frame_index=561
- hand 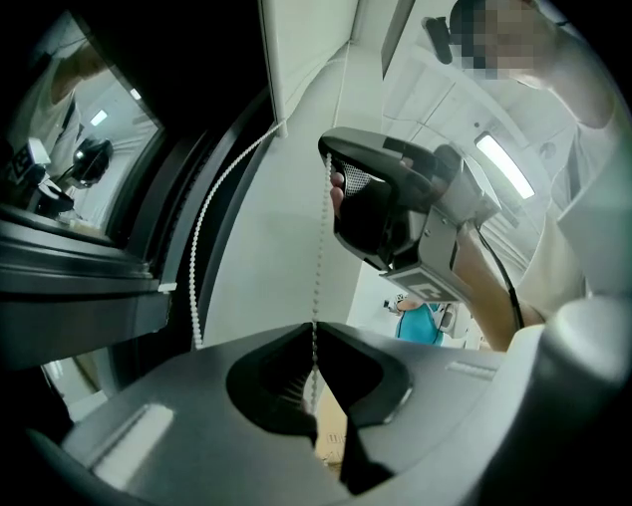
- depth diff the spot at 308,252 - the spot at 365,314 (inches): -60.6
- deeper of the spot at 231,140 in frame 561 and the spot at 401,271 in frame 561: spot at 231,140 in frame 561
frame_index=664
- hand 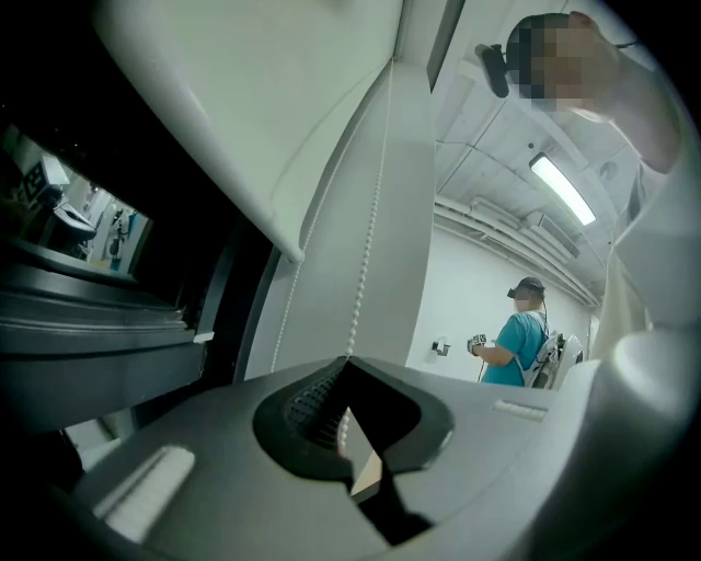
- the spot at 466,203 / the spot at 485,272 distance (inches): 41.0
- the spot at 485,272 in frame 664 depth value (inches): 79.0
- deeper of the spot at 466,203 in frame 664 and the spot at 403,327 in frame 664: spot at 466,203 in frame 664
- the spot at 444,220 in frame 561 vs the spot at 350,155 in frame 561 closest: spot at 444,220 in frame 561
